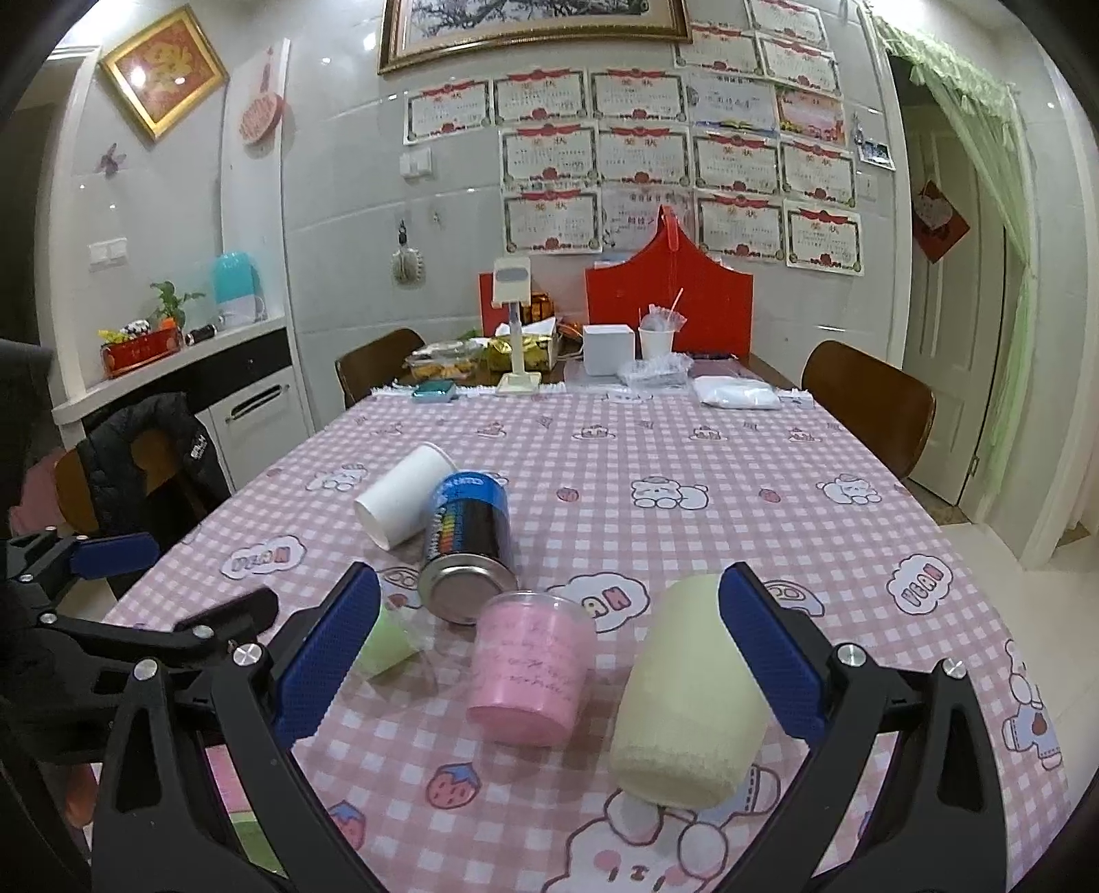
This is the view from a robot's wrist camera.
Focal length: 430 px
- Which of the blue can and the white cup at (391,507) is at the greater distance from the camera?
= white cup
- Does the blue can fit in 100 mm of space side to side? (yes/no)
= Yes
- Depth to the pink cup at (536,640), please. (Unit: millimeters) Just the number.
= 193
